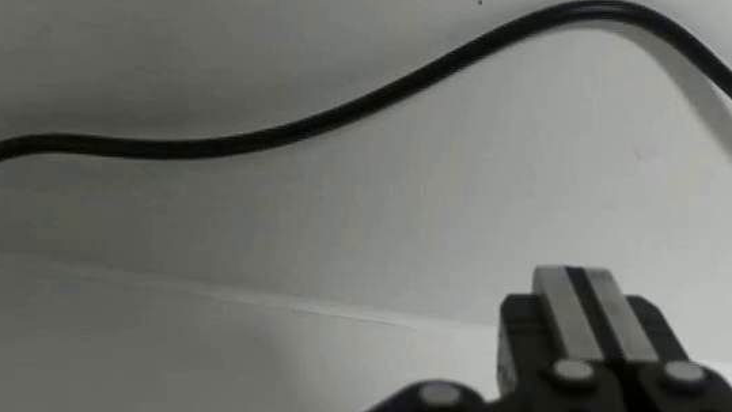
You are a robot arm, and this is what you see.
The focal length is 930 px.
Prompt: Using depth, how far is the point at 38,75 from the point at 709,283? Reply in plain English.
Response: ~10.9 inches

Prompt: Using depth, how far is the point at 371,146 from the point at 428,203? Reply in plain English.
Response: ~1.4 inches

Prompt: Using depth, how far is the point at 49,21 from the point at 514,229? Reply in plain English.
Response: ~7.3 inches

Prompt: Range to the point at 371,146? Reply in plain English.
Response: Depth: 13.2 inches.

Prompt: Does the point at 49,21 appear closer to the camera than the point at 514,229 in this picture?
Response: Yes

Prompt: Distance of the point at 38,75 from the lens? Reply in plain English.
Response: It's roughly 12.2 inches from the lens.

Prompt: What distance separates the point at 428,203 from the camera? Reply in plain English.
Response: Maybe 13.9 inches.

